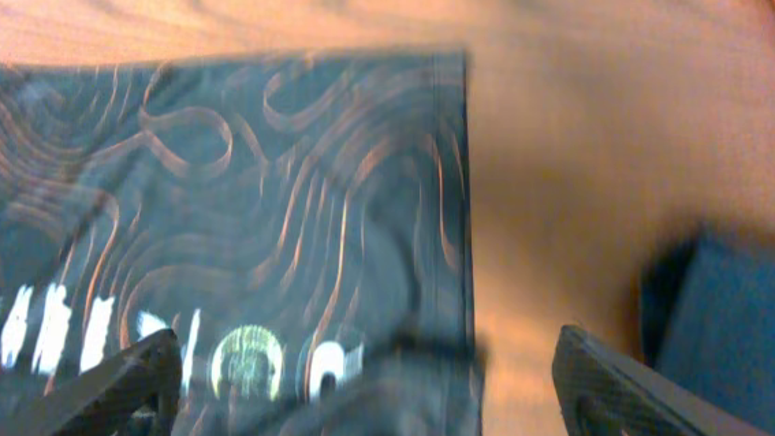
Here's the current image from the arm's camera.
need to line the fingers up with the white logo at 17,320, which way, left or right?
left
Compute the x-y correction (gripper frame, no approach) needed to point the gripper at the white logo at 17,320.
left: 21.7 centimeters and down: 10.9 centimeters
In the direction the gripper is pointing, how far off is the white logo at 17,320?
~14.6 centimeters
